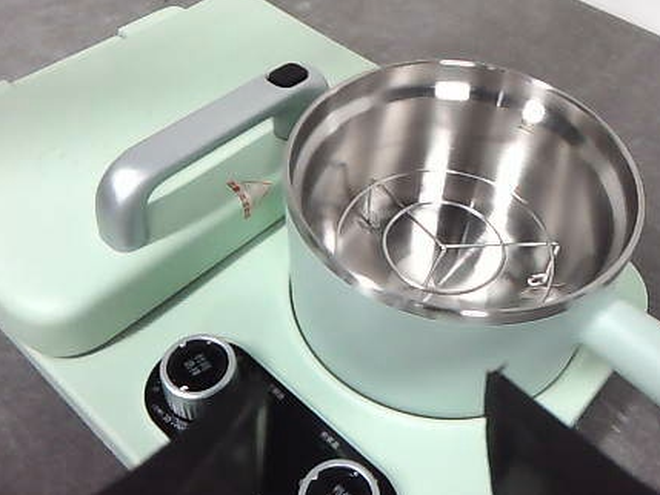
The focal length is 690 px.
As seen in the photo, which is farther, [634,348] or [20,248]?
[20,248]

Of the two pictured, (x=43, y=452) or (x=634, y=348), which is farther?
(x=43, y=452)

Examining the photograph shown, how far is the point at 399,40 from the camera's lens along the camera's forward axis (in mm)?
615

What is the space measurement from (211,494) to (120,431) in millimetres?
239

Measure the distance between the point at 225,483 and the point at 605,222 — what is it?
0.253 m

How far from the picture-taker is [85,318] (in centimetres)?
32.3

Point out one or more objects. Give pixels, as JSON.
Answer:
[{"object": "wire rack", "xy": [457, 242]}]

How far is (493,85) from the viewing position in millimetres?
344

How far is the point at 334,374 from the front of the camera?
333mm

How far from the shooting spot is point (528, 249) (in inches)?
13.50

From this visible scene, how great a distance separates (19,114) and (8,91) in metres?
0.024

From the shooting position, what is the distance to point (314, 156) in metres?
0.329

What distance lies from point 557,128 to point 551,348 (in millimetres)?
111

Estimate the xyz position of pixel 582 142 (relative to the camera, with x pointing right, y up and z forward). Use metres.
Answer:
(0.120, 0.050, 0.322)

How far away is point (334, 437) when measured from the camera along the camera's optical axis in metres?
0.313

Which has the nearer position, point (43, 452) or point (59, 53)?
point (43, 452)

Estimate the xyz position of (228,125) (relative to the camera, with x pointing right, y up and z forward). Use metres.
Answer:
(-0.049, 0.060, 0.342)

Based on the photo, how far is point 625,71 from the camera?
593 mm
